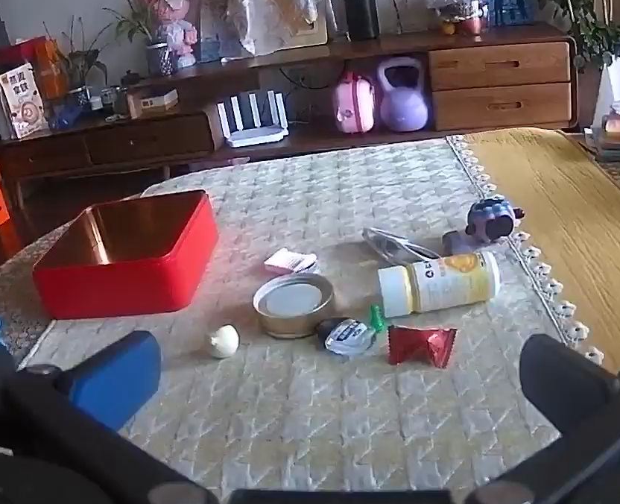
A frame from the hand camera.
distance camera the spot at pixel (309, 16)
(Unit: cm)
Around 193.7 cm.
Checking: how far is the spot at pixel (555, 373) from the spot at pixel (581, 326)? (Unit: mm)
Around 366 mm.
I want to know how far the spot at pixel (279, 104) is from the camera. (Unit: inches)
Around 81.3 in.
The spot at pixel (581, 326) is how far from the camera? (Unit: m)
Around 0.424 m.
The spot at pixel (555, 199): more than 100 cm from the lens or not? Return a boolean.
False
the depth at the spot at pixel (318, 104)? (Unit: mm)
Around 2210 mm.
